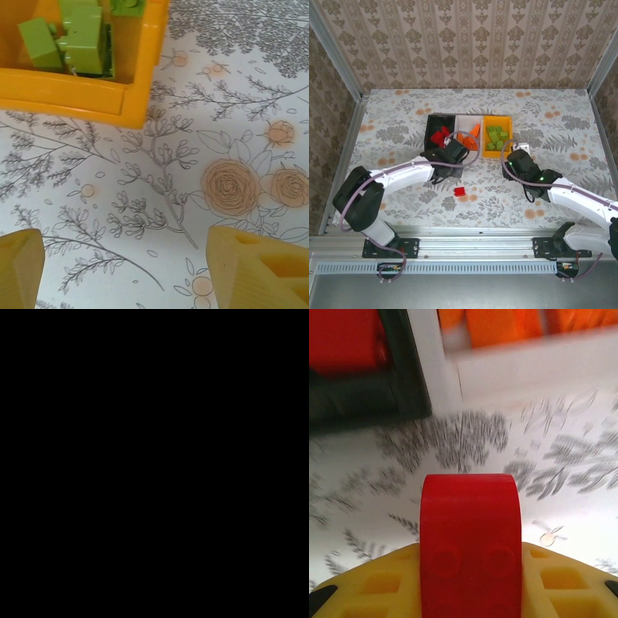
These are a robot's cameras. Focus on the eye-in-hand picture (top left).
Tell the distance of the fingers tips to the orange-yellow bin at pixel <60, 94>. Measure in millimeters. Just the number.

110

